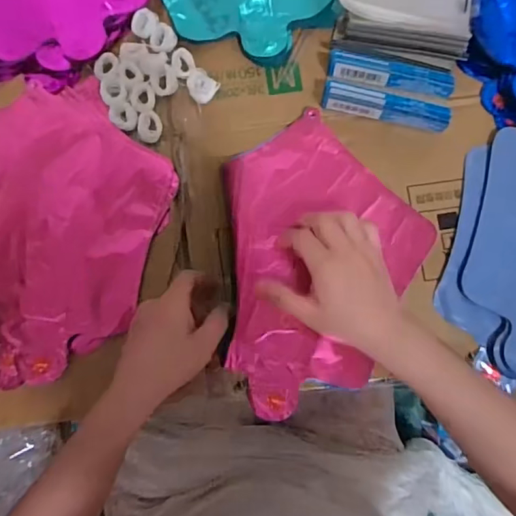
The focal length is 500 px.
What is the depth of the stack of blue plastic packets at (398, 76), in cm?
45.4
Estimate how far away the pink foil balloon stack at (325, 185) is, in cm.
45.0
